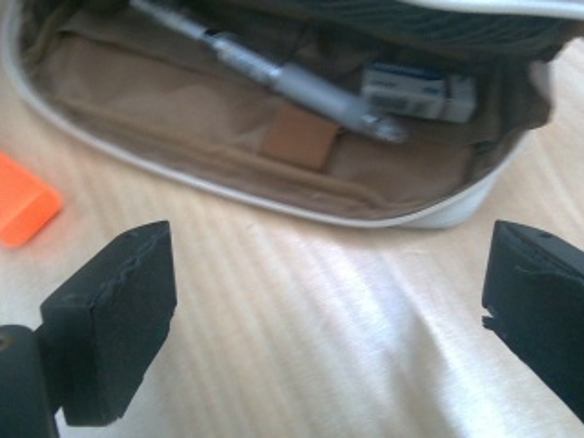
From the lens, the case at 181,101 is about 17.5 cm away.
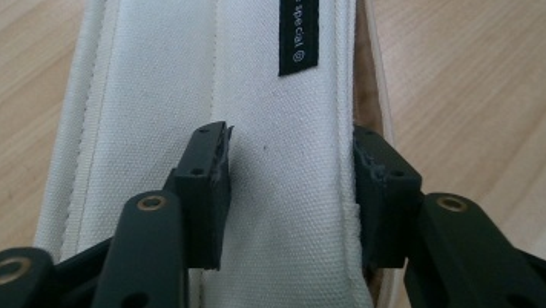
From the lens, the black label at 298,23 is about 11.0 cm away.
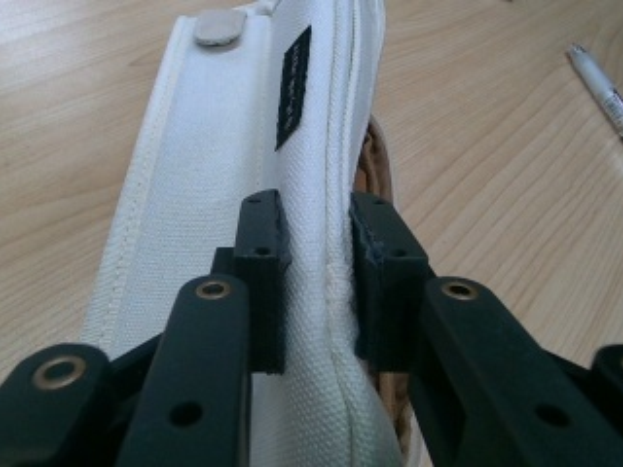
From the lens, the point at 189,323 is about 6.7 cm away.
